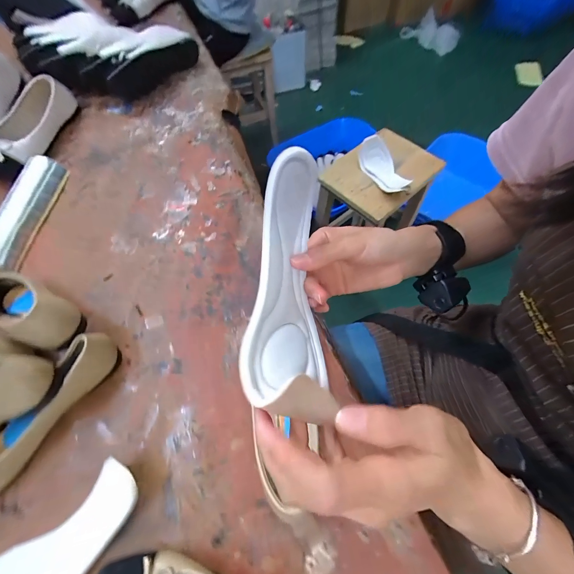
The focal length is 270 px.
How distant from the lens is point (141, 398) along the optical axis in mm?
361

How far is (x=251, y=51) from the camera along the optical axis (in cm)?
101.9

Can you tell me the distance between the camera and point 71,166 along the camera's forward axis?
554 millimetres

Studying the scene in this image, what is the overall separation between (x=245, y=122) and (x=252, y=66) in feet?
0.767

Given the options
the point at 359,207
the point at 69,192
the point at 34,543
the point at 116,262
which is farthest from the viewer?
the point at 359,207

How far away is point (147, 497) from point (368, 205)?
74.0 centimetres

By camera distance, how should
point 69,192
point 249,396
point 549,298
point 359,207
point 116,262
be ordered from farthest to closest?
point 359,207
point 69,192
point 116,262
point 549,298
point 249,396

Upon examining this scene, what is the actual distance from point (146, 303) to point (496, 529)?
0.451 metres

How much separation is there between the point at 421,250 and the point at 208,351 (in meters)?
0.301

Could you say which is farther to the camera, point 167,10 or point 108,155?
point 167,10

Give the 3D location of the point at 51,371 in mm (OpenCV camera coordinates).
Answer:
(-270, 96, 307)

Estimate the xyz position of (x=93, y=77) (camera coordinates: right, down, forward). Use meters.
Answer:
(-0.432, -0.469, 0.598)

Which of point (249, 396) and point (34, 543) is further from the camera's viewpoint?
point (34, 543)

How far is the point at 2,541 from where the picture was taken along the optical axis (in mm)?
301

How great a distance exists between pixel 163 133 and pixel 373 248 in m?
0.571

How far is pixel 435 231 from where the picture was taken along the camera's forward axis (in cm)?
28.8

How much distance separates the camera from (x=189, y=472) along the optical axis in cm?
32.4

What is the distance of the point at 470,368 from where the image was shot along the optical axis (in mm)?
346

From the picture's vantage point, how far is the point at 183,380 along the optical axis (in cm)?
36.5

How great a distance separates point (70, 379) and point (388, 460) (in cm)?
36.4

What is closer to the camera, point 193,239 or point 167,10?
point 193,239

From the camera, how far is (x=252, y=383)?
0.177 meters

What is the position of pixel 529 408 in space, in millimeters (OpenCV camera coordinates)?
(259, 130, 286)
